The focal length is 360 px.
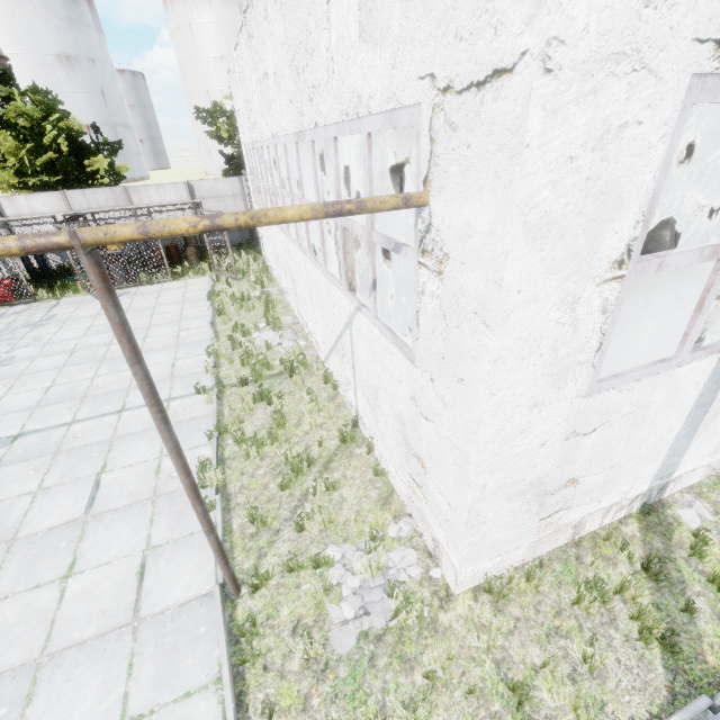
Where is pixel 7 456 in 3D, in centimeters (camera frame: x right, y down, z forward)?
(-703, 192, 718)

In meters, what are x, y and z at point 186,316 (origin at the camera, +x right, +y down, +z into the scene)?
(-6.22, -1.55, 12.88)

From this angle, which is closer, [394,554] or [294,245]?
[394,554]

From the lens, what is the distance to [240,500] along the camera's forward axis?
5969mm

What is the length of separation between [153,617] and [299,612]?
1.85 m

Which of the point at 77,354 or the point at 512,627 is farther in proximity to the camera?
the point at 77,354

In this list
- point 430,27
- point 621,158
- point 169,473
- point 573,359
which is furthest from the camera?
point 169,473

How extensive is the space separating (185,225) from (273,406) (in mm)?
5935

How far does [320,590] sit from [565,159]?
504cm

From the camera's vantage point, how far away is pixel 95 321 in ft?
42.6

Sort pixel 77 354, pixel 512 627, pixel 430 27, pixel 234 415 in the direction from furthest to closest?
pixel 77 354, pixel 234 415, pixel 512 627, pixel 430 27

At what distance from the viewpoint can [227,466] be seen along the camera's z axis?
662cm

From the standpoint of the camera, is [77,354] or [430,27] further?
[77,354]

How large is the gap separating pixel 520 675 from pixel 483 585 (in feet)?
3.03

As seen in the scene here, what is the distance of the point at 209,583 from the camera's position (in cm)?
478

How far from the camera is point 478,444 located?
3229 millimetres

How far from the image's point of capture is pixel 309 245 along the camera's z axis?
27.1 feet

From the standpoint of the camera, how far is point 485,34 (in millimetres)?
2123

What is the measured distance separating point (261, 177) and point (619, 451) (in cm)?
1351

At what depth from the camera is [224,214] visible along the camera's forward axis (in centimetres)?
262

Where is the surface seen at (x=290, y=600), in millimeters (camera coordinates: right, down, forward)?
(-884, 3070, 4602)

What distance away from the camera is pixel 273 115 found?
8.37m

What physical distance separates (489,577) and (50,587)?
5836 millimetres
